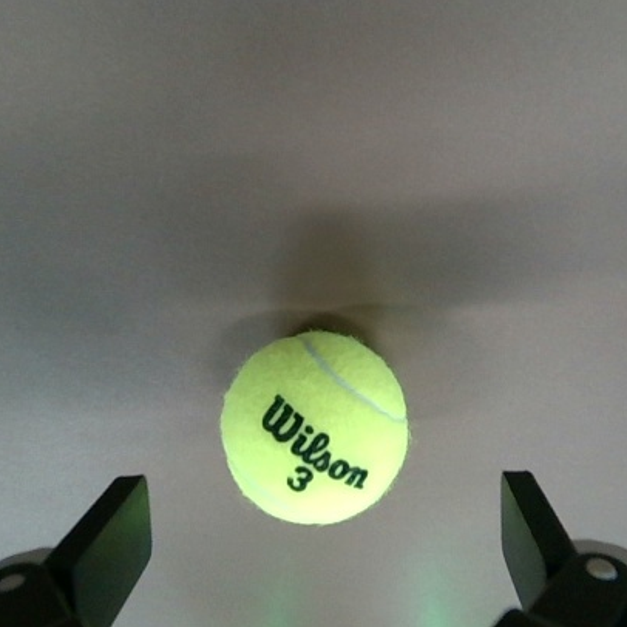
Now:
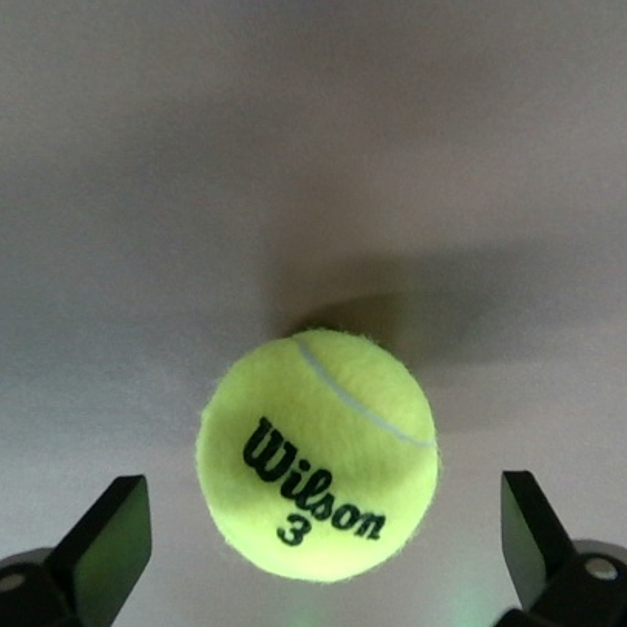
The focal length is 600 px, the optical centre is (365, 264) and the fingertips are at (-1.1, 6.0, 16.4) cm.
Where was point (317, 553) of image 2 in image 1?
[316, 497]
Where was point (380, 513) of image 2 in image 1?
[364, 468]
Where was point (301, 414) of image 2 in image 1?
[307, 393]
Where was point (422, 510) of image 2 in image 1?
[396, 468]
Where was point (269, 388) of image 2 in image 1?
[282, 374]
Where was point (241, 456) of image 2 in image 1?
[260, 423]
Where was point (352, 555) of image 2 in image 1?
[343, 500]
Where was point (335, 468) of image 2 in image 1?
[331, 432]
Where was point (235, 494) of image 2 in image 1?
[254, 453]
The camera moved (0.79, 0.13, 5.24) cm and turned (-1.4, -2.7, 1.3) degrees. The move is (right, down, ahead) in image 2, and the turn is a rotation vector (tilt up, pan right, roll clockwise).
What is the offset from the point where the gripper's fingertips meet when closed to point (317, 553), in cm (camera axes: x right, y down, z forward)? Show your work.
Same point in image 1: (316, 497)
Lens distortion: small
Without the rotation = (316, 497) rotated by (1.4, 2.7, -1.3) degrees = (350, 480)
Shift in y = 480 - 553 = -73 px
Pixels from centre = 480 - 264 = 216 px
Depth = (focal length * move down - pixels from centre * move ahead) / shift = (600 * 0.13 - 216 * 5.24) / (-73) = (78 - 1131.84) / (-73) = -1053.84 / (-73) = 14.4 cm
Right of the camera = (x - centre x) * depth / focal length = (317 - 365) * 14.4 / 600 = -1.2 cm
Down from the camera = (y - centre y) * depth / focal length = (553 - 264) * 14.4 / 600 = 6.9 cm
Offset = (right, down, depth) - fingertips = (-1.2, 6.9, 14.4) - (-1.1, 6.0, 16.4) = (-0.1, 0.9, -2.0) cm
Between the fingers? yes
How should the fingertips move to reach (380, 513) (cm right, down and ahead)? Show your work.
Same point in image 1: (364, 468)
Lens distortion: small
Without the rotation = (364, 468) rotated by (1.4, 2.7, -1.3) degrees = (397, 452)
Shift in y = 452 - 513 = -61 px
Pixels from centre = 452 - 264 = 188 px
Depth = (focal length * move down - pixels from centre * move ahead) / shift = (600 * 0.13 - 188 * 5.24) / (-61) = (78 - 985.12) / (-61) = -907.12 / (-61) = 14.9 cm
Right of the camera = (x - centre x) * depth / focal length = (380 - 365) * 14.9 / 600 = 0.4 cm
Down from the camera = (y - centre y) * depth / focal length = (513 - 264) * 14.9 / 600 = 6.2 cm
Offset = (right, down, depth) - fingertips = (0.4, 6.2, 14.9) - (-1.1, 6.0, 16.4) = (1.5, 0.2, -1.5) cm
Between the fingers? yes
